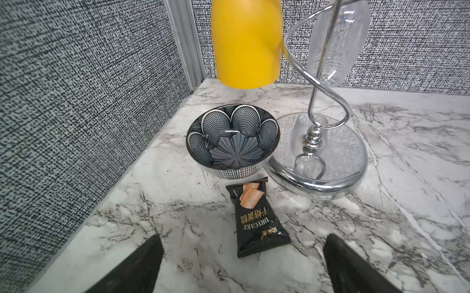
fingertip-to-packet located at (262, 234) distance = 0.074 m
